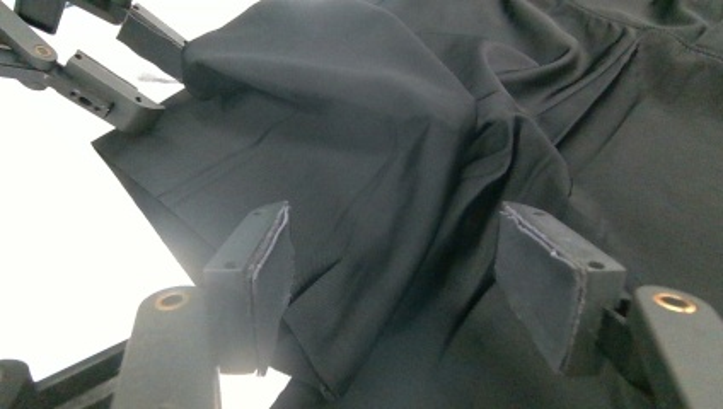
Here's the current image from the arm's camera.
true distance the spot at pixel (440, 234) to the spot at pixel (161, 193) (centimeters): 13
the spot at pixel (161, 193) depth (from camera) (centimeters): 17
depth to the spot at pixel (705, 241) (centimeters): 15
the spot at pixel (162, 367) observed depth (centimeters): 5
